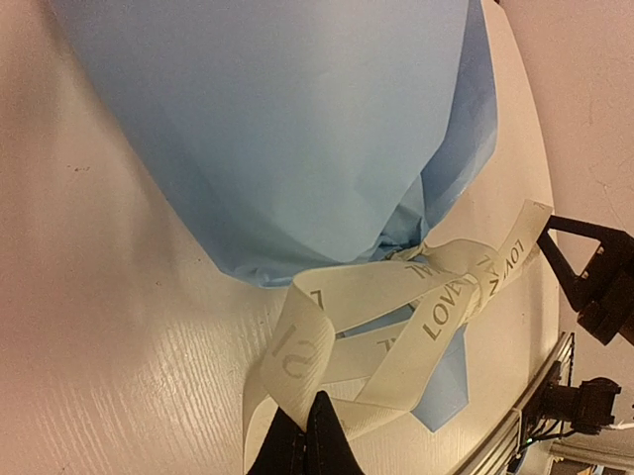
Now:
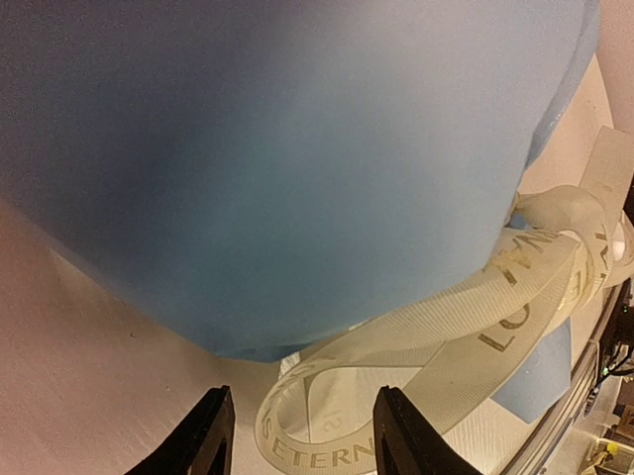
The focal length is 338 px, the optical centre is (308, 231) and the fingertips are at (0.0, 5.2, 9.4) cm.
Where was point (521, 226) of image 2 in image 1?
[422, 261]
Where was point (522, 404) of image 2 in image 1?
[431, 416]
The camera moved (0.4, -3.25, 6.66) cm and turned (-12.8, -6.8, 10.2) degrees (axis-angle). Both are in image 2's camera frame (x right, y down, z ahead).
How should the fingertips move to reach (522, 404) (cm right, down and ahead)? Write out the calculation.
In image 1: (431, 416)
Lens distortion: too large to triangulate
Depth by eye ~ 12.9 cm
Right of the camera ~ 10.6 cm
Down from the camera ~ 8.6 cm
From the fingertips = (right, down, depth) - fingertips = (10.6, 8.6, 12.9) - (0.0, 5.2, 9.4) = (10.6, 3.4, 3.5) cm
Is that point where the fingertips would close? no
